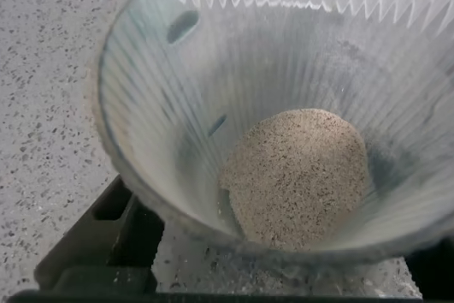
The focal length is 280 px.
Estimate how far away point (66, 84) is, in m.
0.194
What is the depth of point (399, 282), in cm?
13.0
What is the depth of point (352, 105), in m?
0.156
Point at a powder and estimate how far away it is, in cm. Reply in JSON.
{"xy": [294, 173], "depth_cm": 15.3}
